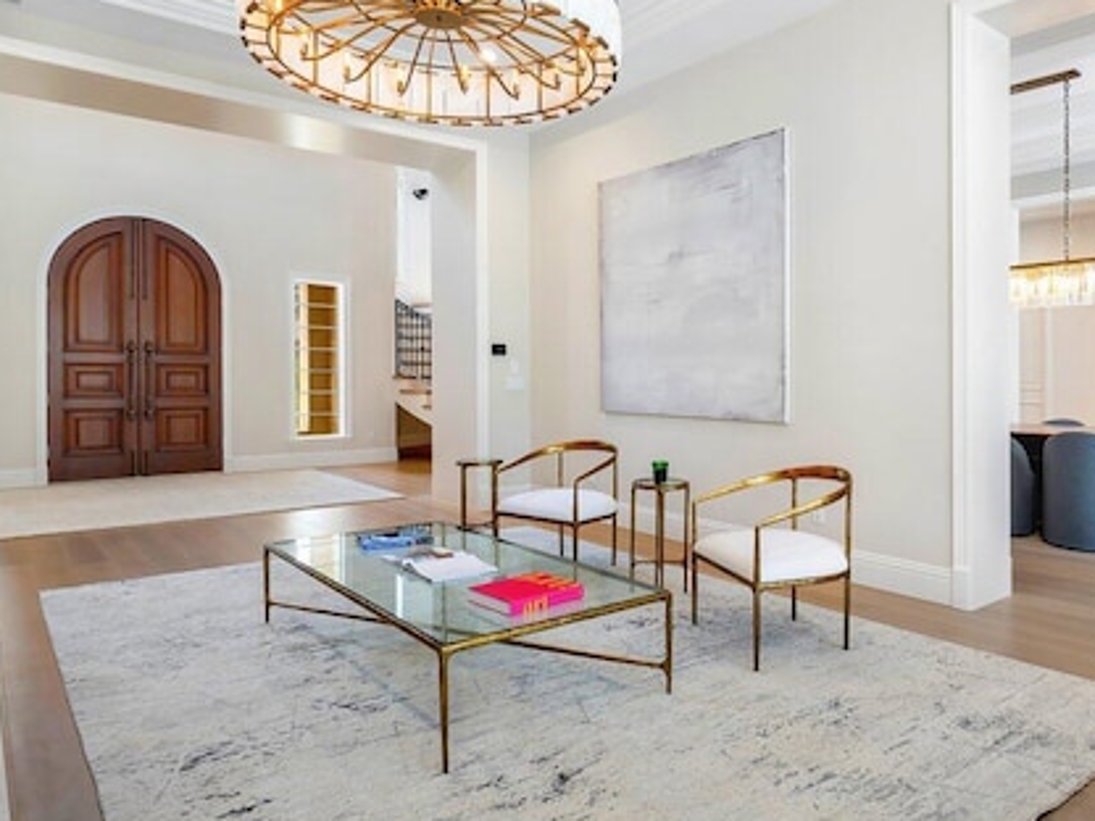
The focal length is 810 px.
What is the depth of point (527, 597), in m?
2.662
